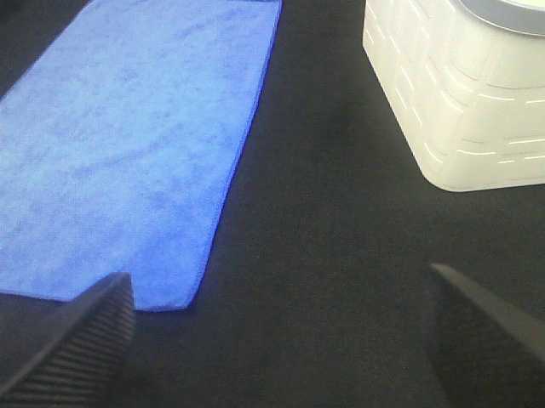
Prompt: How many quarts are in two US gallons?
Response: 8 quarts

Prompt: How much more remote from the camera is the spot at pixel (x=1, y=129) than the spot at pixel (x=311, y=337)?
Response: About 156 mm

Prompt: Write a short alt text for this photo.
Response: Gripper view of a blue cloth and a white container on a dark surface.

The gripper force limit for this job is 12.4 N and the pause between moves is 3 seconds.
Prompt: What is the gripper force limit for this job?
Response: 12.4 N

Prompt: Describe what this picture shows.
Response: A blue cloth lies flat on a dark surface on the left, with a white patterned container at the upper right and ribbed gripper fingers at the lower edges.

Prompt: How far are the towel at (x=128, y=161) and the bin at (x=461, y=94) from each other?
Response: About 336 mm

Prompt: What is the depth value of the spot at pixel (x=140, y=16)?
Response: About 655 mm

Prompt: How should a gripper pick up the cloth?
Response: Pinch it gently by an edge or corner.

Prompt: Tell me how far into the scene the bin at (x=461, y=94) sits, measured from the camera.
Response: About 350 mm

